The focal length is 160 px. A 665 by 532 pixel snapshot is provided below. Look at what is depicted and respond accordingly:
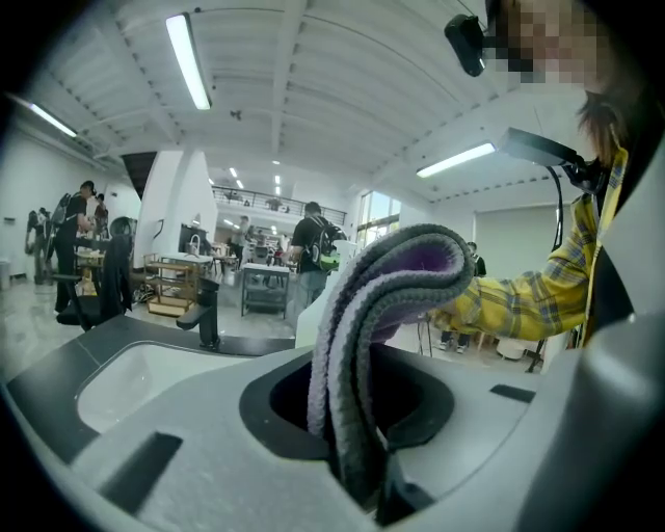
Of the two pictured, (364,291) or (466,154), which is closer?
(364,291)

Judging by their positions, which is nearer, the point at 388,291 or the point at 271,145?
the point at 388,291

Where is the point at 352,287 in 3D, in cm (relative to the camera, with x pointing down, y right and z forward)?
(1.0, 0.7, 7.7)

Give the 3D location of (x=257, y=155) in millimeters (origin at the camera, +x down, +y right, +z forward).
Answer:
(-1903, -1392, 2180)

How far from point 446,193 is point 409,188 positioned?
2.893 feet

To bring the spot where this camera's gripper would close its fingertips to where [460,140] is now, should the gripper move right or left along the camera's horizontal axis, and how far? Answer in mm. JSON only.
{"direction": "right", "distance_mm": 1667}

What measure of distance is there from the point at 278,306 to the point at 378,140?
3085 millimetres

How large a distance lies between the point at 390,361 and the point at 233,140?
3.427 m

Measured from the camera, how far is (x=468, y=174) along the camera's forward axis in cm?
213.2

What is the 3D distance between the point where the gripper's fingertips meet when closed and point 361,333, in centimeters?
4.1

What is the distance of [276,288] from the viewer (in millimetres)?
2603

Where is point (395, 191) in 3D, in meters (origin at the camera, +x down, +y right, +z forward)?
(-1.717, 1.297, 3.293)

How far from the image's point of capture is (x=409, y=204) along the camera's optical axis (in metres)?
3.517

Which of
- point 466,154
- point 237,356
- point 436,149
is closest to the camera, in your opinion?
point 237,356

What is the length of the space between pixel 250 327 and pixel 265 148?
2.888 metres

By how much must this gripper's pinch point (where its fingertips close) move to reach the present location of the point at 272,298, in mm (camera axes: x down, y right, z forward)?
(492, -1118, 2398)

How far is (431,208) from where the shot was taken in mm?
3729

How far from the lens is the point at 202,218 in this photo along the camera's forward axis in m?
3.522

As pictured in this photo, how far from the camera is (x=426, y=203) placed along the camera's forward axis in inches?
144.74

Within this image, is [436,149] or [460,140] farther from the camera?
[436,149]

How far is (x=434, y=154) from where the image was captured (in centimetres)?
193.2

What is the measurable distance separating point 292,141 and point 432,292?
3.151 meters

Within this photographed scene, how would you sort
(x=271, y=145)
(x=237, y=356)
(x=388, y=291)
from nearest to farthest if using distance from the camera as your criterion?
(x=388, y=291) < (x=237, y=356) < (x=271, y=145)

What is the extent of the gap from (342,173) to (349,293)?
3.325m

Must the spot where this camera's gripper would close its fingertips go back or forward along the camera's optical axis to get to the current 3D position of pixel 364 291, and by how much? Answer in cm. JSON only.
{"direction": "back", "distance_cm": 3.4}

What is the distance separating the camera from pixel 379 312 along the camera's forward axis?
2.94 inches

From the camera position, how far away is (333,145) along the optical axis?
7.476ft
